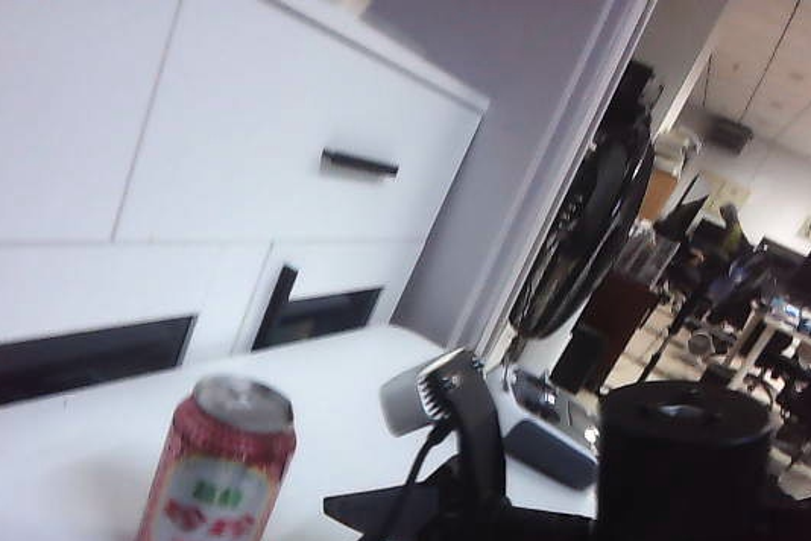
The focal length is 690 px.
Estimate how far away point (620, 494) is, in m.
0.257
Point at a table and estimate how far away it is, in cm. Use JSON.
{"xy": [28, 500], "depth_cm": 39.3}
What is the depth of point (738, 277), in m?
3.723
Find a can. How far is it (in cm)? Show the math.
Location: (214, 488)
Endpoints: (154, 471), (272, 509)
Size in pixels = sqrt((272 - 154)^2 + (509 - 471)^2) = 124 px
Actual size ≈ 6.2 cm
Depth = focal length * actual size / size in pixels = 690 * 6.2 / 124 = 34.5 cm
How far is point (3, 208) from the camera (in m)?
0.393
